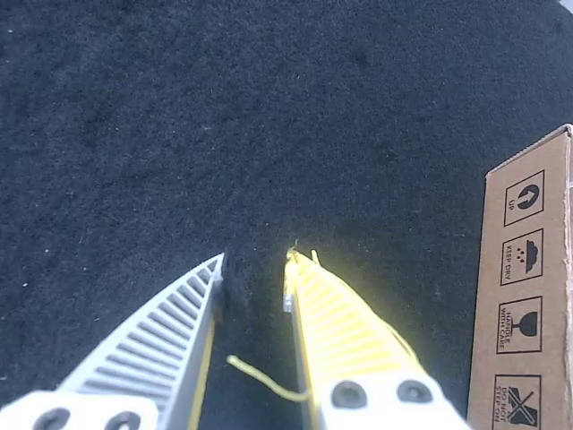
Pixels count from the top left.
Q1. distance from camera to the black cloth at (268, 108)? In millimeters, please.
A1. Seen from the camera, the black cloth at (268, 108) lies at a depth of 223 mm.

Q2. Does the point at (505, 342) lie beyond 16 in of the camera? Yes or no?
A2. No

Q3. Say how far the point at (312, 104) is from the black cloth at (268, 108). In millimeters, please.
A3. The distance from the point at (312, 104) to the black cloth at (268, 108) is 28 mm.

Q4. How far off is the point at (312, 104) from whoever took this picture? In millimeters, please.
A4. Measured from the camera, the point at (312, 104) is 232 mm away.

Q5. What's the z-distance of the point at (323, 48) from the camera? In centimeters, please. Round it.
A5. The point at (323, 48) is at a depth of 25 cm.

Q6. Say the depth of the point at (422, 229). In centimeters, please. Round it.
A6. The camera sees the point at (422, 229) at a depth of 22 cm.

